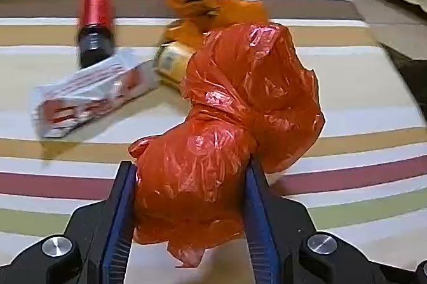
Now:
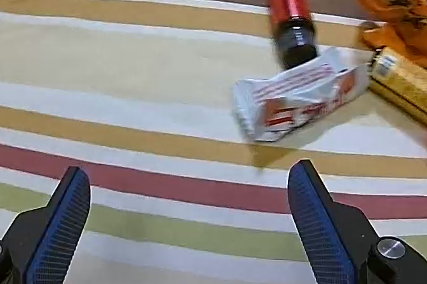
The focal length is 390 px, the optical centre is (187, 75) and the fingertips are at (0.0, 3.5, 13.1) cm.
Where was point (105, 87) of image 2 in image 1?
out of view
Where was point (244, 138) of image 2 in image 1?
[37, 136]
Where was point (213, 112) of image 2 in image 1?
[17, 116]
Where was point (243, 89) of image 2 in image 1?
[36, 93]
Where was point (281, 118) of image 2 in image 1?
[63, 116]
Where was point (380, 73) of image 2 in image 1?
[165, 67]
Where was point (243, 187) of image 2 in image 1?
[33, 178]
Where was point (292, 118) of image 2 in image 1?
[75, 116]
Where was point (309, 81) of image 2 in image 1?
[95, 81]
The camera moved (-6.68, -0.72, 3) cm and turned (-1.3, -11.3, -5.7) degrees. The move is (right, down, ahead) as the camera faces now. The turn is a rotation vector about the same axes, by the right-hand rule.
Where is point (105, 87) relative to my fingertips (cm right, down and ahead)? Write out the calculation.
In image 1: out of view, so can't triangulate
Depth ≈ 19.4 cm
Right of the camera = (x − centre x) × depth / focal length = (105 − 187) × 19.4 / 390 = -4.1 cm
Down from the camera = (y − centre y) × depth / focal length = (87 − 75) × 19.4 / 390 = 0.6 cm
From the fingertips = (right, down, depth) − fingertips = (-4.1, 0.6, 19.4) − (0.0, 3.5, 13.1) = (-4.1, -2.9, 6.3) cm
If I closed now, would that point be between the fingertips? no
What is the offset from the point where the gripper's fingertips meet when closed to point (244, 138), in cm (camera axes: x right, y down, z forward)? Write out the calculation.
In image 1: (37, 136)
Lens distortion: too large to triangulate
Depth ≈ 17.3 cm
Right of the camera = (x − centre x) × depth / focal length = (244 − 187) × 17.3 / 390 = 2.5 cm
Down from the camera = (y − centre y) × depth / focal length = (138 − 75) × 17.3 / 390 = 2.8 cm
From the fingertips = (right, down, depth) − fingertips = (2.5, 2.8, 17.3) − (0.0, 3.5, 13.1) = (2.5, -0.7, 4.2) cm
If I closed now, would that point be between the fingertips? no
